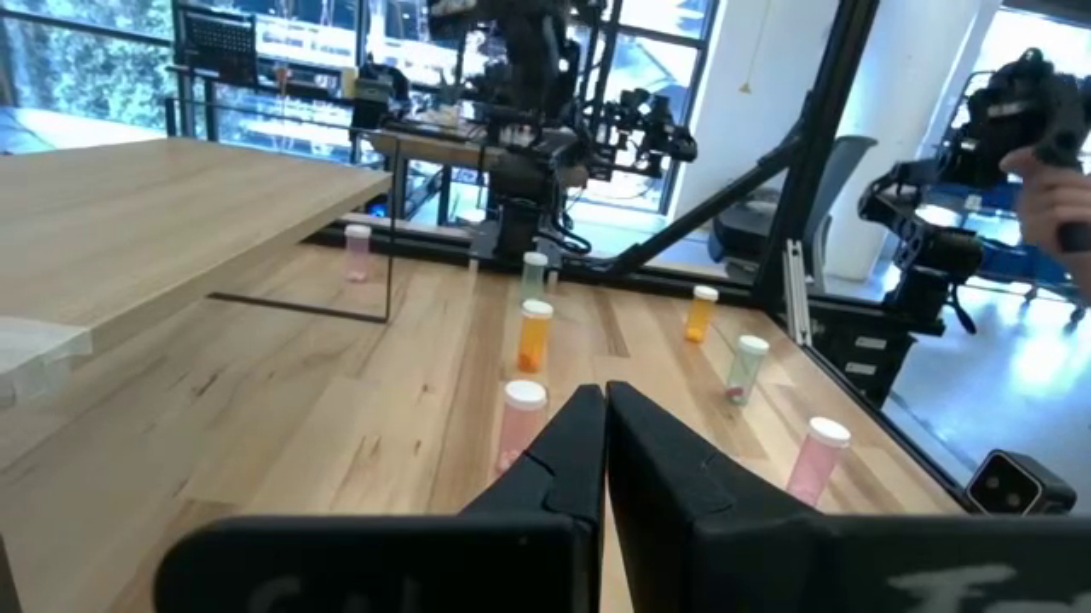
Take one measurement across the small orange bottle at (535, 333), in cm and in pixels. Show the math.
Physical size ~ 6.9 cm
Endpoints: (532, 372), (538, 299)
Size in the image = sqrt((538 - 532)**2 + (372 - 299)**2) = 73 px
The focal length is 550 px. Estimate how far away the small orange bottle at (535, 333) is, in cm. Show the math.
Distance from the camera = focal length * physical size / size in the image = 550 * 6.9 / 73 = 52.0 cm
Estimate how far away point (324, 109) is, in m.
4.01
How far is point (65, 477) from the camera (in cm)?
29.9
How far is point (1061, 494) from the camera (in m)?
0.36
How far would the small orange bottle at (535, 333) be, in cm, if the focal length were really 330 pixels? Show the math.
Distance from the camera = focal length * physical size / size in the image = 330 * 6.9 / 73 = 31.2 cm
